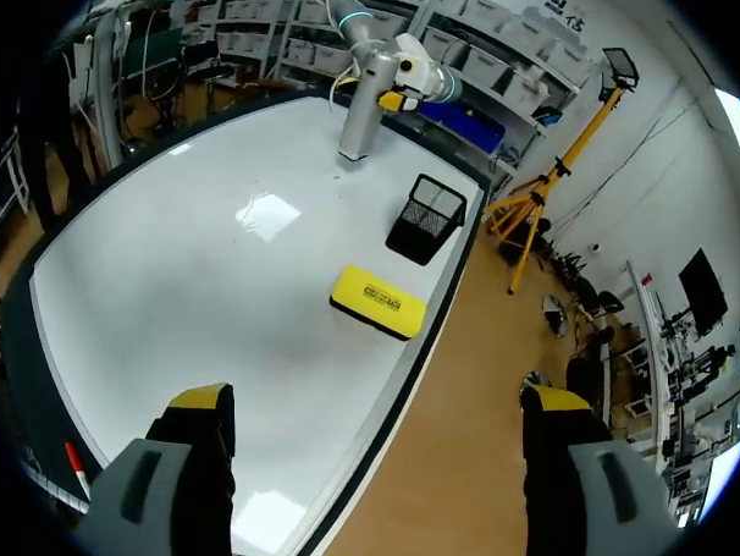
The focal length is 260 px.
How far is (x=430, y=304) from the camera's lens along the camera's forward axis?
34.7 centimetres

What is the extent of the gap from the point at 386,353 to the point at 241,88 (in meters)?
2.489

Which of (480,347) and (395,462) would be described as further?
(480,347)

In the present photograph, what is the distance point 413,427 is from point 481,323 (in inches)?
29.19

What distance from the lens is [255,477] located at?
0.568ft

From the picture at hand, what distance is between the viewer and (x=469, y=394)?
113.1cm

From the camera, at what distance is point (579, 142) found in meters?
1.095

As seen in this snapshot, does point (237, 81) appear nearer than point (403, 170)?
No

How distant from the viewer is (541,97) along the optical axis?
42.46 inches

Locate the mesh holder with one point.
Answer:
(425, 216)

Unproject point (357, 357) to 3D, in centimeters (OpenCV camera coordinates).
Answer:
(-1.5, 8.8, 27.7)

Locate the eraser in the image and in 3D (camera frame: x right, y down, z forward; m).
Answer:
[376,303], at (0.008, 0.029, 0.292)

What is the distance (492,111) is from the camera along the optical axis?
65.84 inches

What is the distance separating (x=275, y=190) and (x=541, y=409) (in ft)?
1.376

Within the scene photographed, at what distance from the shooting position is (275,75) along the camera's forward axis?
5.892ft

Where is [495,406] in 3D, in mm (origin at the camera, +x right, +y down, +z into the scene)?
(657, 682, 1126)

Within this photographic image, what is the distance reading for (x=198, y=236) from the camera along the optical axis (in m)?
0.290

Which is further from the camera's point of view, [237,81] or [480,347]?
[237,81]

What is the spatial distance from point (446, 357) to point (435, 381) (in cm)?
14.7
